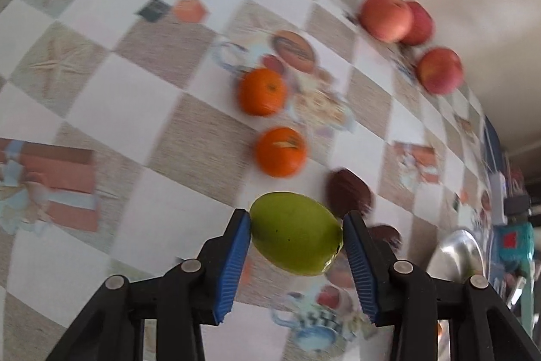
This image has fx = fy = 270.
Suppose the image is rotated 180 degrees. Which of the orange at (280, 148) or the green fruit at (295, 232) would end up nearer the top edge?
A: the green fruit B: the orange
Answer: A
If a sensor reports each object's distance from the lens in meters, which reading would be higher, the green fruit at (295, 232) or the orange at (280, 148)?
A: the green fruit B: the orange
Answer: B
